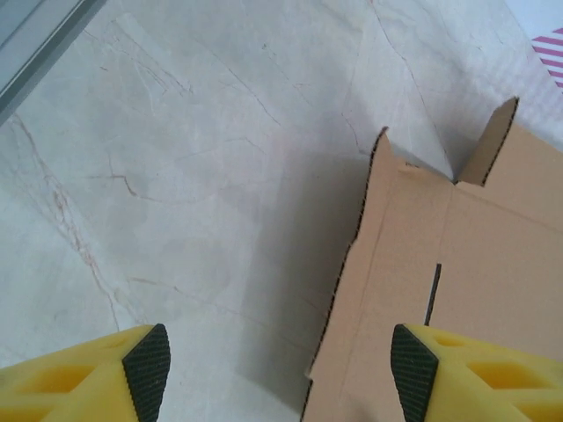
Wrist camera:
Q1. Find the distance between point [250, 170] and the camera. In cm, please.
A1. 15.8 cm

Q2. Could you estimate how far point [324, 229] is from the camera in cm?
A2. 17.6 cm

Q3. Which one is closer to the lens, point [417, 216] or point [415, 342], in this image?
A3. point [415, 342]

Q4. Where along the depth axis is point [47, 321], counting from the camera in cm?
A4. 12.6 cm

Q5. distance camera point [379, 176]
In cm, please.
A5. 18.4 cm

